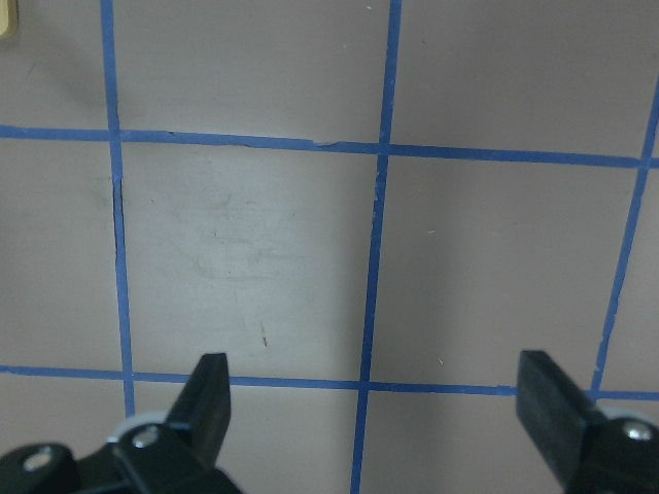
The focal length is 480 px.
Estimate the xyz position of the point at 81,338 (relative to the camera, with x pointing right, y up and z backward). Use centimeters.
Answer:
(-25.3, -9.1, -47.4)

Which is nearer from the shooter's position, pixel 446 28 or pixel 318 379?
pixel 446 28

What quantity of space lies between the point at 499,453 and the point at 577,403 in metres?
0.46

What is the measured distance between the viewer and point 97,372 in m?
0.48

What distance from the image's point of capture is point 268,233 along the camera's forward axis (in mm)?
451

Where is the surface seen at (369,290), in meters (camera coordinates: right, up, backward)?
(0.030, -0.044, -0.466)

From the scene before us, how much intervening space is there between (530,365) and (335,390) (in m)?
0.38

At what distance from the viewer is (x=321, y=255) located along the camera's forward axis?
457mm

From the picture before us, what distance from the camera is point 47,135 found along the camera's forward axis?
16.77 inches

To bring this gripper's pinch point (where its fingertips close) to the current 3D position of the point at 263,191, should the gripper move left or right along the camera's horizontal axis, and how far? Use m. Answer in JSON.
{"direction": "left", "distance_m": 0.080}

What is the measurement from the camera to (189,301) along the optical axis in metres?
0.47

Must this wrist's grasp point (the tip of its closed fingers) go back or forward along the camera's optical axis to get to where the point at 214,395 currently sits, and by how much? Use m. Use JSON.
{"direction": "back", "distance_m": 0.031}

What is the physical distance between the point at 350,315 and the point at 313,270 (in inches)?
2.31

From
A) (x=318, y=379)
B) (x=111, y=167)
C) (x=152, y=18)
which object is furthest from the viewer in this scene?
(x=318, y=379)

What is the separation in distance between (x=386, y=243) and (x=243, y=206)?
13.8cm

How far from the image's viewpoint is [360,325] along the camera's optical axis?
0.47m

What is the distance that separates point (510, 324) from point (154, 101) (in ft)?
1.29

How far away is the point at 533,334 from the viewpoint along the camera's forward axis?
0.48 metres

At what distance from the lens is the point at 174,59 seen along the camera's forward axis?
0.41 m

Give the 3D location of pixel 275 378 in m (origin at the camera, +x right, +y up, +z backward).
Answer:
(-0.063, -0.135, -0.488)

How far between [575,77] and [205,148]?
1.087 ft

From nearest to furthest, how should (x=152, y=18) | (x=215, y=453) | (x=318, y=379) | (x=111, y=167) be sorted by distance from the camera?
(x=215, y=453) → (x=152, y=18) → (x=111, y=167) → (x=318, y=379)

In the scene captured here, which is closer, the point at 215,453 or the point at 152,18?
the point at 215,453

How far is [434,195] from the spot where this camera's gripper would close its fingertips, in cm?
30.7

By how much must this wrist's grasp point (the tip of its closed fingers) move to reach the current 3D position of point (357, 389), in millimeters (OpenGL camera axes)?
(9, -109, -334)

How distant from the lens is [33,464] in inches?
3.56
